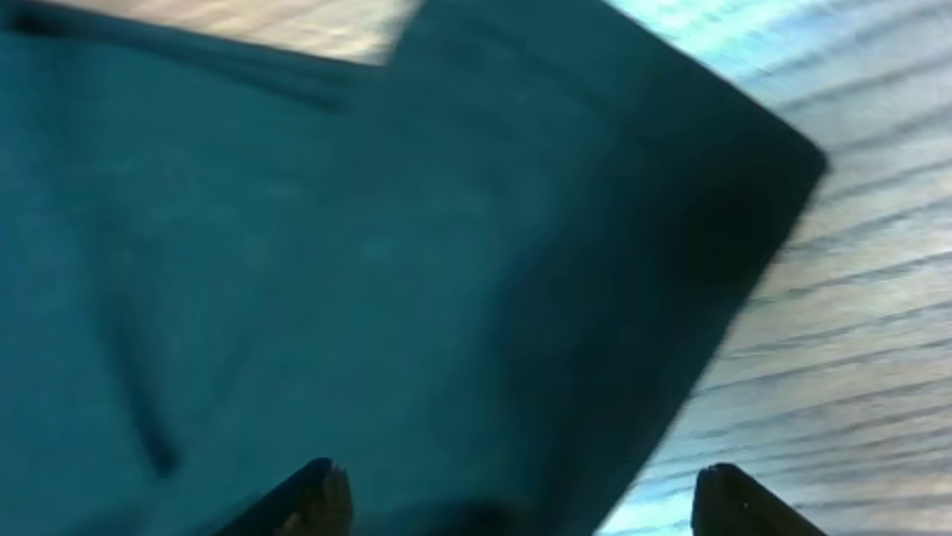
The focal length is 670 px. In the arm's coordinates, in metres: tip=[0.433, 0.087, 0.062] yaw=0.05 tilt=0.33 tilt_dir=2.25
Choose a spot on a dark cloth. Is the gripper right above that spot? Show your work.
Dark cloth: pixel (322, 238)
Where the gripper would land: (578, 351)
Gap right in the picture ≈ -0.067 m
Gap up in the picture ≈ 0.025 m
Picture right, in the arm's axes = (cos(yaw), sin(yaw)) = (cos(0.05), sin(0.05)) = (0.999, 0.050)
Picture up, in the arm's axes = (-sin(yaw), cos(yaw)) = (-0.050, 0.999)
Move = gap right × picture right + gap up × picture up = -0.067 × (0.999, 0.050) + 0.025 × (-0.050, 0.999) = (-0.068, 0.022) m
New position = tip + move = (0.433, 0.087) + (-0.068, 0.022) = (0.365, 0.109) m
Distance to move = √((-0.068)² + 0.022²) = 0.071 m
Lined up (within 0.02 m)? 0.071 ≥ 0.02, so no
